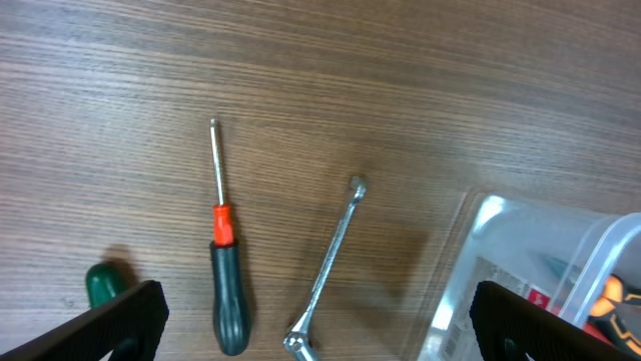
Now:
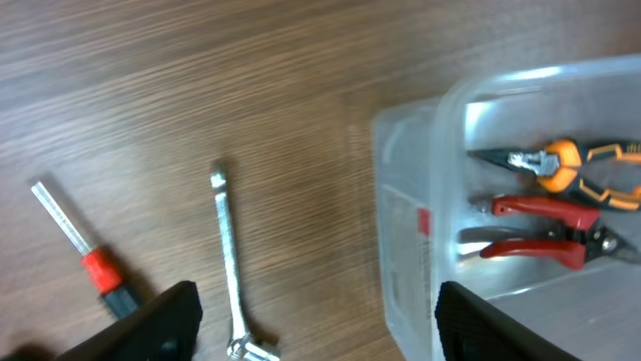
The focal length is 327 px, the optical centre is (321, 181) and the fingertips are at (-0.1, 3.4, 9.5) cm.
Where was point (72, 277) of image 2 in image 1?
[189, 218]
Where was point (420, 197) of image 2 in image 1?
[534, 280]
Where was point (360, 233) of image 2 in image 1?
[427, 282]
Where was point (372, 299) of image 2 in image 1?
[409, 343]
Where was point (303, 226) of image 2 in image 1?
[390, 257]
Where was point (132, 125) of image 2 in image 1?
[306, 115]
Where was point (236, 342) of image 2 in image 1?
[295, 335]
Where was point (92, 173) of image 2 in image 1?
[254, 139]
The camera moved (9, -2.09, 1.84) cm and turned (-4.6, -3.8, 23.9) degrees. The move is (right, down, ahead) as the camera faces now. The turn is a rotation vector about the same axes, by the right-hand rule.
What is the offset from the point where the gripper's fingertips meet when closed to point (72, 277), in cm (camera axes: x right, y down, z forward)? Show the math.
Match in image 1: (189, 218)
Lens distortion: small
With the camera's turn undone = (189, 218) rotated by (4.6, 3.8, -23.9) degrees = (234, 236)
Shift in x = 234 − 72 = 162 px
Pixels from centre = 234 − 321 = -87 px
Depth = (focal length × move right − pixels from centre × move ahead) / shift = (327 × 9 − (-87) × 1.84) / 162 = (2943 − (-160.08)) / 162 = 3103.08 / 162 = 19.2 cm
Right of the camera ≈ -14.9 cm
Down from the camera ≈ 5.7 cm
From the fingertips = (right, down, depth) − fingertips = (-14.9, 5.7, 19.2) − (-0.1, 3.4, 9.5) = (-14.8, 2.3, 9.7) cm
Between the fingers? no
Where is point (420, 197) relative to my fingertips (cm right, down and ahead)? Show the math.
Match in image 1: (534, 280)
Lens distortion: small
With the camera's turn undone = (534, 280) rotated by (4.6, 3.8, -23.9) degrees = (581, 155)
Shift in x = 581 − 420 = 161 px
Pixels from centre = 581 − 321 = 260 px
Depth = (focal length × move right − pixels from centre × move ahead) / shift = (327 × 9 − 260 × 1.84) / 161 = (2943 − 478.4) / 161 = 2464.6 / 161 = 15.3 cm
Right of the camera = (x − centre x) × depth / focal length = (420 − 321) × 15.3 / 327 = 4.6 cm
Down from the camera = (y − centre y) × depth / focal length = (197 − 181) × 15.3 / 327 = 0.7 cm
From the fingertips = (right, down, depth) − fingertips = (4.6, 0.7, 15.3) − (-0.1, 3.4, 9.5) = (4.7, -2.7, 5.8) cm
Between the fingers? no
